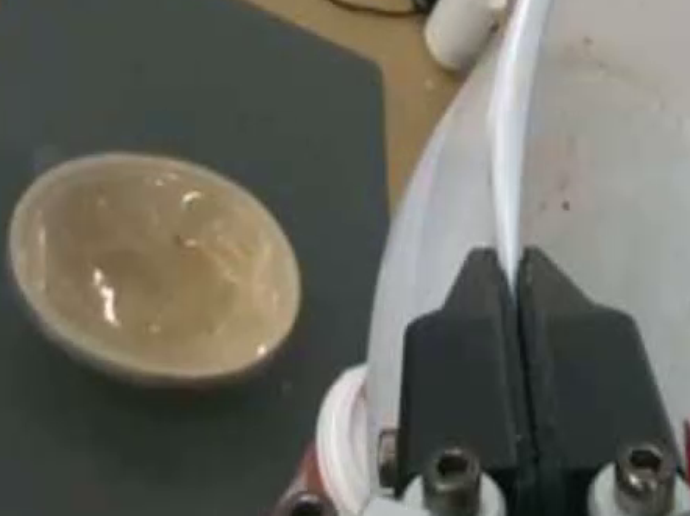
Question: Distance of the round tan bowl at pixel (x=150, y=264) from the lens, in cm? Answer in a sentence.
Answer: Along the camera's viewing axis, the round tan bowl at pixel (x=150, y=264) is 62.4 cm out.

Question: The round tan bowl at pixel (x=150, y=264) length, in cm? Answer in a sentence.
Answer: Measured end to end, the round tan bowl at pixel (x=150, y=264) is approximately 21.3 cm.

